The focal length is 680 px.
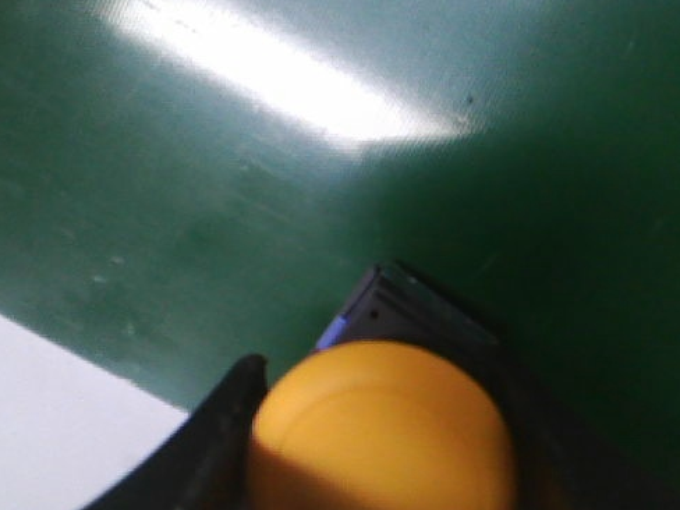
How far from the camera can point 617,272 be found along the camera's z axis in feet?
0.533

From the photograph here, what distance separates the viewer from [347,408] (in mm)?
89

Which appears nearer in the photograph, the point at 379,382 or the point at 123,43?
the point at 379,382

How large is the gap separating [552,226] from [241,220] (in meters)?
0.076

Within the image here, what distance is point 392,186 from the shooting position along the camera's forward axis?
167mm

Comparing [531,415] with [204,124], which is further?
[204,124]

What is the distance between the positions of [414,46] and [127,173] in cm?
7.8

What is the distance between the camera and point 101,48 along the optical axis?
172 mm

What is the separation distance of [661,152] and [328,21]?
0.085 m

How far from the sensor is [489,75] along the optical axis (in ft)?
0.526

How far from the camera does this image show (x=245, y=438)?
0.306ft

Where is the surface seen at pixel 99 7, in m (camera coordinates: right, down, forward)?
(-0.059, -0.061, 0.171)

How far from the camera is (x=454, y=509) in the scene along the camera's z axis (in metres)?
0.085

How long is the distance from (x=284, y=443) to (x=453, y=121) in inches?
3.89

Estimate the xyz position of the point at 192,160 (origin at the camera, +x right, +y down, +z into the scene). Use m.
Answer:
(-0.037, -0.024, 0.173)

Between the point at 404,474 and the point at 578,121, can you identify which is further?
the point at 578,121

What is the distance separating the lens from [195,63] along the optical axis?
169 millimetres

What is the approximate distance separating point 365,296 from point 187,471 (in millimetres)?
50

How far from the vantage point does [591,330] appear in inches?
6.51

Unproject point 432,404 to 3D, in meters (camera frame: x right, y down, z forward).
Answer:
(0.012, 0.019, 0.090)

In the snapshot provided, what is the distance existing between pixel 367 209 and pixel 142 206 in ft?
0.187
